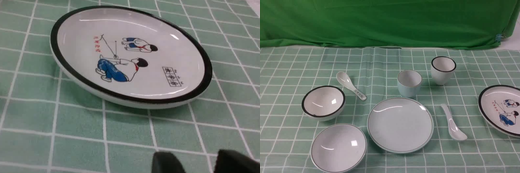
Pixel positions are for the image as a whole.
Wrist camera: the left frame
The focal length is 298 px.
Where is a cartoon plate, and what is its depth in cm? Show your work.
Location: (131, 55)
Edge pixels: (50, 37), (211, 77)
Apparent size = sqrt((211 - 50)^2 + (77 - 37)^2) = 166 px
True size ≈ 18.6 cm
Distance = focal length * true size / apparent size = 298 * 18.6 / 166 = 33.4 cm
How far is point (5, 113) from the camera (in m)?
0.281
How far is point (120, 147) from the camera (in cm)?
27.3
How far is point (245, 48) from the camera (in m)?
0.439
